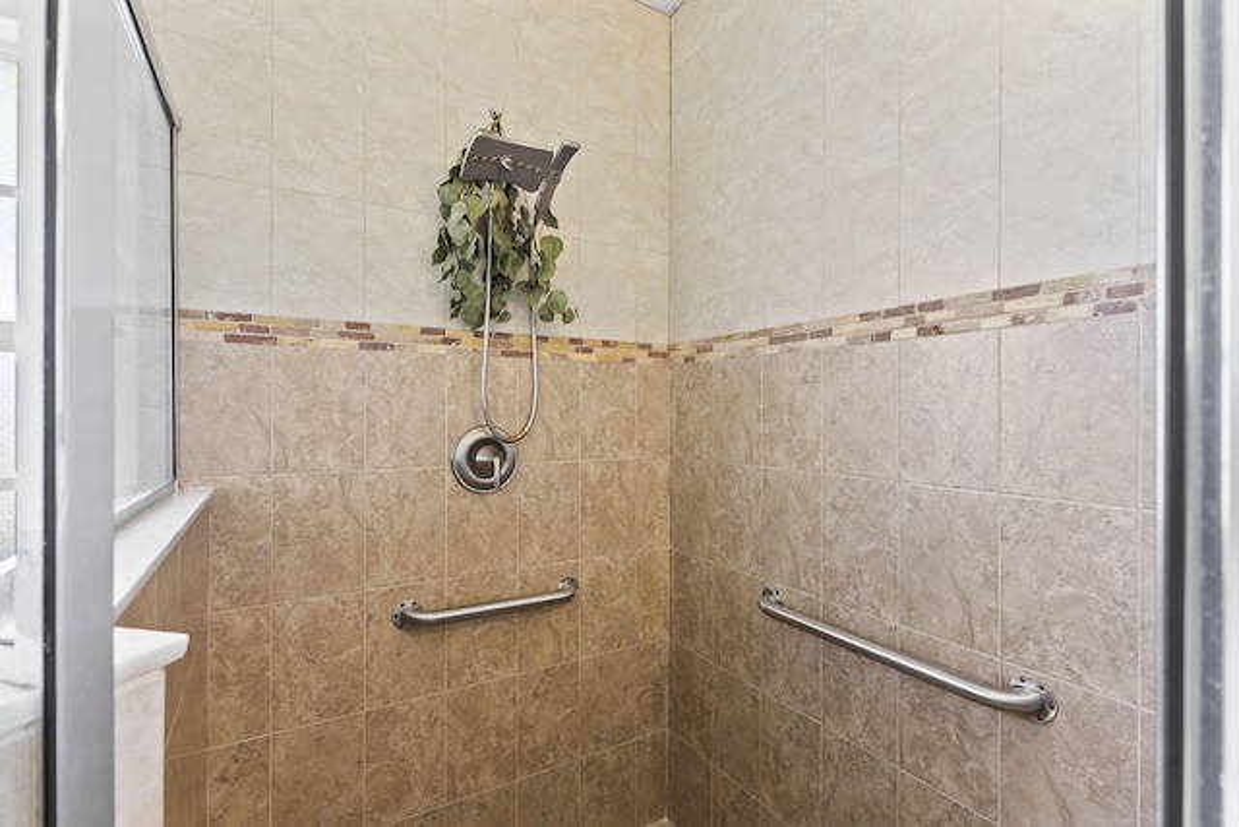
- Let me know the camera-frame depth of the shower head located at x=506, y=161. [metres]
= 1.56
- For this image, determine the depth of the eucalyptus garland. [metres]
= 1.68
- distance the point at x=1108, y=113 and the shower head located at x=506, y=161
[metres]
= 1.10
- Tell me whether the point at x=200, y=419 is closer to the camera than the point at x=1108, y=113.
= no
